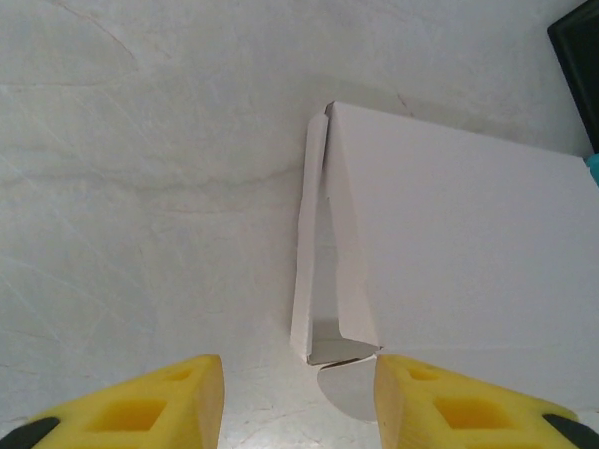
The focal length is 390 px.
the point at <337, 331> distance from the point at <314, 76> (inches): 6.1
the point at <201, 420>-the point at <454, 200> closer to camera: point at <201, 420>
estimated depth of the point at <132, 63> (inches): 7.9
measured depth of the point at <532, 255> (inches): 8.3
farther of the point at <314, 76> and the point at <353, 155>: point at <314, 76>
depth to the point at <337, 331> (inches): 9.6
